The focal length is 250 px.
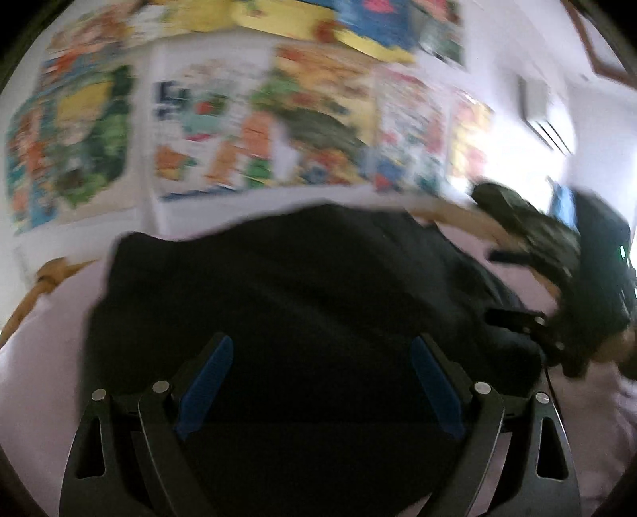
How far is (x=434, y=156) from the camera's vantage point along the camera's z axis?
2.197 ft

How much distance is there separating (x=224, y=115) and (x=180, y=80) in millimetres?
142

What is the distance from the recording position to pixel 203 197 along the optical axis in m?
0.481

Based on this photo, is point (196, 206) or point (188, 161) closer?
point (188, 161)

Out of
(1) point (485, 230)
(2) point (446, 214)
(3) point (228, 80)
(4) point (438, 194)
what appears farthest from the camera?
(4) point (438, 194)

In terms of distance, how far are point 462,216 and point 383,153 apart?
28.4cm

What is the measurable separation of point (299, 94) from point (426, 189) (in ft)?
1.609

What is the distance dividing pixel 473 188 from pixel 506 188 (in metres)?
0.117

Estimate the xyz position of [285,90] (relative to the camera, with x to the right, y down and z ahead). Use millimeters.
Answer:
(-79, -395, 437)

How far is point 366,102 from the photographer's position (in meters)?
0.515

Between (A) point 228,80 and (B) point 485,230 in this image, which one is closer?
(A) point 228,80

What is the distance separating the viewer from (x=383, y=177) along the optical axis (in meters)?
0.640

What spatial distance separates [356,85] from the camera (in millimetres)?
484

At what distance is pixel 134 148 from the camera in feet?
1.190

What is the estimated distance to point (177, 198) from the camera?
457mm

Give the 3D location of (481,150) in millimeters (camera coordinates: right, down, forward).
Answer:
(641, -464, 734)

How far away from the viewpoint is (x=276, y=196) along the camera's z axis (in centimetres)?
55.6
